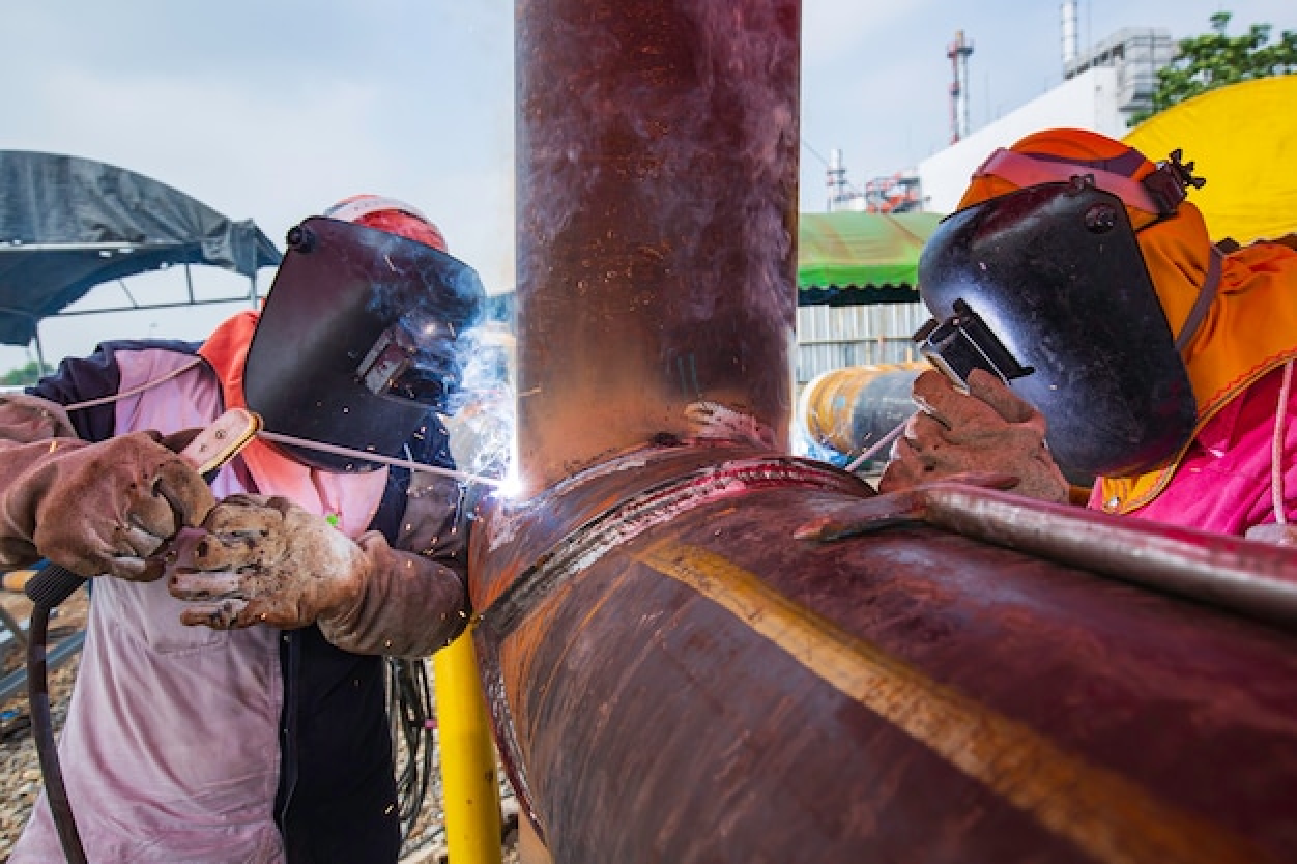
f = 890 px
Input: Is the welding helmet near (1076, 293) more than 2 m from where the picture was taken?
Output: No
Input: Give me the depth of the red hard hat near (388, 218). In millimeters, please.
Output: 1034 mm
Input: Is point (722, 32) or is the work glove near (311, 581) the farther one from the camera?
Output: The work glove near (311, 581)
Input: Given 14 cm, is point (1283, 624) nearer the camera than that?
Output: No
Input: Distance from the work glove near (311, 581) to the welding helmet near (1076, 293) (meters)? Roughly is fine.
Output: 0.78 m
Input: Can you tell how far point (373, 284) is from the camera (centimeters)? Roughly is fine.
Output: 94 cm
